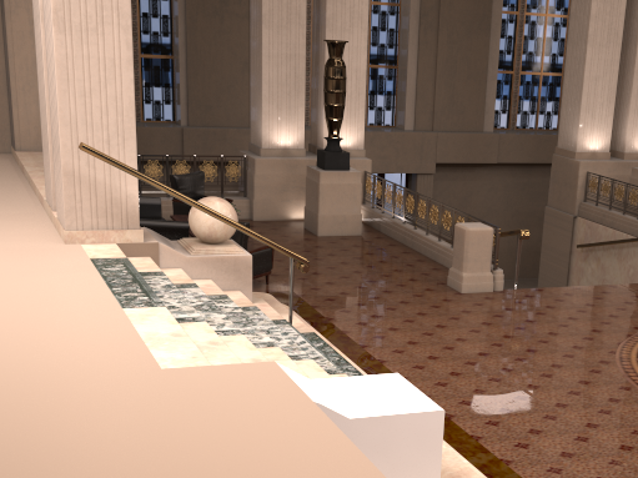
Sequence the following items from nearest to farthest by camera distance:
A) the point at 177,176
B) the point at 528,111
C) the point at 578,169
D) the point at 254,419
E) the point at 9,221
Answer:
the point at 254,419, the point at 9,221, the point at 177,176, the point at 578,169, the point at 528,111

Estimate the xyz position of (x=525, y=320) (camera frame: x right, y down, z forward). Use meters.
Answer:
(2.37, 0.91, 12.63)

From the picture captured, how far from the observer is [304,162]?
18.2 m

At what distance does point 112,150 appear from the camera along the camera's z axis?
11055 mm

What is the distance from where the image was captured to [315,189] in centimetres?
1711

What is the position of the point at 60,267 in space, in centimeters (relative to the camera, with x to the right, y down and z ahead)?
(-225, 28, 1008)

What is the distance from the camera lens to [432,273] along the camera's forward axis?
14822mm

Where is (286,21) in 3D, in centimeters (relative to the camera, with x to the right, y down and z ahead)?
(-45, -327, 1797)

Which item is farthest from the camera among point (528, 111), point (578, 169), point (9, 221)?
point (528, 111)

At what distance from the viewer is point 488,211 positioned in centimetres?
2756

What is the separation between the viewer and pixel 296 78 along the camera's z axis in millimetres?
18174

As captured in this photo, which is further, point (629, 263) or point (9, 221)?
point (629, 263)

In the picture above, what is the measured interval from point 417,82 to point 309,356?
684 inches

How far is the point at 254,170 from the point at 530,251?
39.5 feet

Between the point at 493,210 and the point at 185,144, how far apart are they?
7902 mm

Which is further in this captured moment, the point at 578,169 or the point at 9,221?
the point at 578,169

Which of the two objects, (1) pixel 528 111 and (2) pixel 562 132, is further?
(1) pixel 528 111

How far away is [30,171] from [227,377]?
817cm

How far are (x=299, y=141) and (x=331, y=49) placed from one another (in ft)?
6.49

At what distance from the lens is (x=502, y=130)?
27449mm

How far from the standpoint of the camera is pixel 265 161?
1797 cm

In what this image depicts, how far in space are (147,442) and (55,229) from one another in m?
6.07

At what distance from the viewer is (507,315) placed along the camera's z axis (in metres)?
12.8
